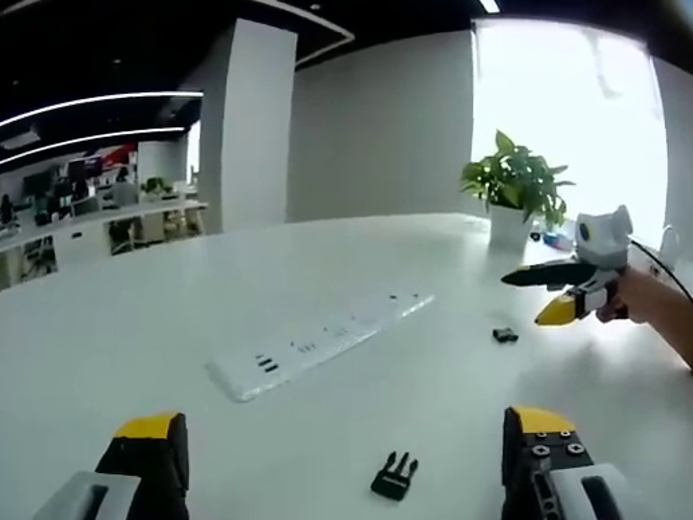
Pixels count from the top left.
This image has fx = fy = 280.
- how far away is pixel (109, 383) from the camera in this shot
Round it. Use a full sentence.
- Looking through the camera, pixel (109, 383) is about 16 centimeters away.
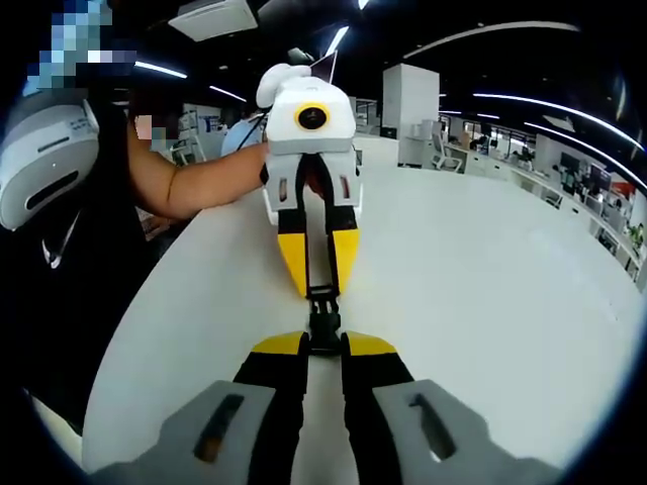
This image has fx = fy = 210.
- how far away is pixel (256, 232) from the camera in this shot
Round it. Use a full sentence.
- Looking through the camera, pixel (256, 232) is about 26 centimeters away.
